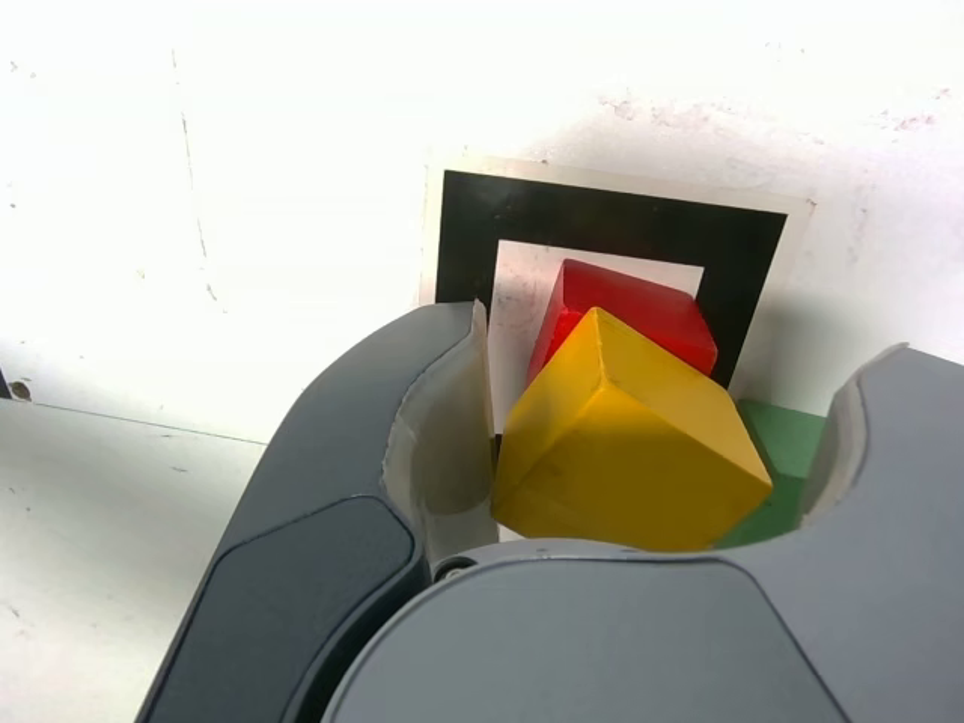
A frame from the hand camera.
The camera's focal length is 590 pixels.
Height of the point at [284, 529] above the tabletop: 123 millimetres.
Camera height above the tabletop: 174 millimetres.
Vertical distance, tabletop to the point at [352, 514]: 120 millimetres.
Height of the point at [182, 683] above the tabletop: 141 millimetres.
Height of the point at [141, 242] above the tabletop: 0 millimetres.
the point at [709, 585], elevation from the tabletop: 131 millimetres.
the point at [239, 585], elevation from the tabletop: 131 millimetres.
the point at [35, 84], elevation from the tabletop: 0 millimetres.
